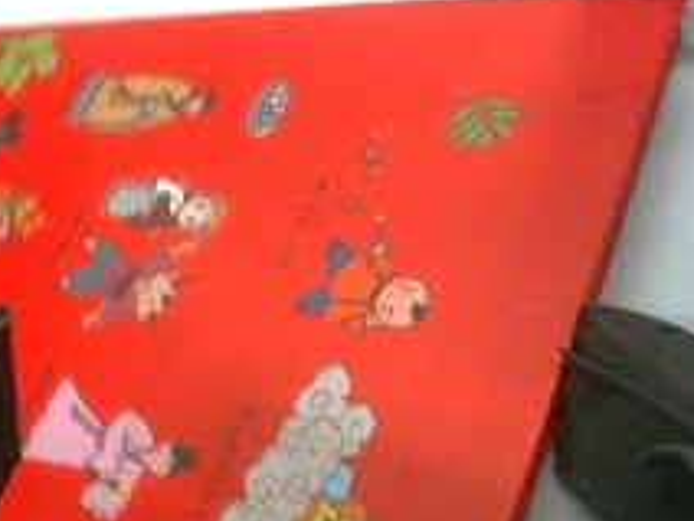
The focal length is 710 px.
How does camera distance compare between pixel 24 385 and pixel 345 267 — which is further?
pixel 24 385

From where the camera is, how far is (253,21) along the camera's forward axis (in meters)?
0.178

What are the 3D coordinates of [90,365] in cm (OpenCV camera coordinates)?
(-5.3, 2.1, 13.9)

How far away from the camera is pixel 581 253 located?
0.120 m

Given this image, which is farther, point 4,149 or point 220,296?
point 4,149

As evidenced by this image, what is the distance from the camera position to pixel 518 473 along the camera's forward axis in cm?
10.0

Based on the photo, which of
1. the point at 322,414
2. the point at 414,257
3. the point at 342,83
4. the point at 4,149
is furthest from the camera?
the point at 4,149

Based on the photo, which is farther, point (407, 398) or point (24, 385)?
point (24, 385)

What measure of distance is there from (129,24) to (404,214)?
0.379 feet

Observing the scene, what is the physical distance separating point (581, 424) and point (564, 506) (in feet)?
0.073

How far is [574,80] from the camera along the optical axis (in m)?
0.138

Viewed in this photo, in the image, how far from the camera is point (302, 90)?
16.0cm

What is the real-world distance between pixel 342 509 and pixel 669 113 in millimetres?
88

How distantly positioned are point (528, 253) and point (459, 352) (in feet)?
0.066

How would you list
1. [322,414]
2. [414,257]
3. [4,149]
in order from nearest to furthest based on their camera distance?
[322,414], [414,257], [4,149]

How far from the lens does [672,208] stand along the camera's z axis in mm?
123

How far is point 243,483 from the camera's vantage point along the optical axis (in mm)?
98

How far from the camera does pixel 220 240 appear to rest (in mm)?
145

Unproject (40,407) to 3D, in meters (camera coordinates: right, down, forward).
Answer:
(-0.063, 0.030, 0.138)

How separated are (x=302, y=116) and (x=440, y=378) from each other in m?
0.067

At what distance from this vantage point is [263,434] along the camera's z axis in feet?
0.337

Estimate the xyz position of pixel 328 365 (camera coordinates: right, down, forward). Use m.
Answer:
(-0.003, 0.015, 0.105)
